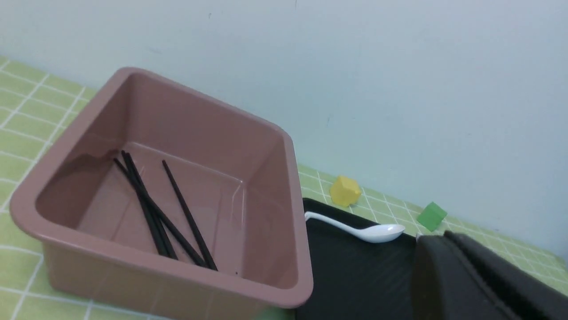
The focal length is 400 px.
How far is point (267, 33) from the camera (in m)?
0.558
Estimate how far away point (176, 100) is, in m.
0.489
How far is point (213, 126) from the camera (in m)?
0.512
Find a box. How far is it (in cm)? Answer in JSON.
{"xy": [200, 124], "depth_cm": 51.0}
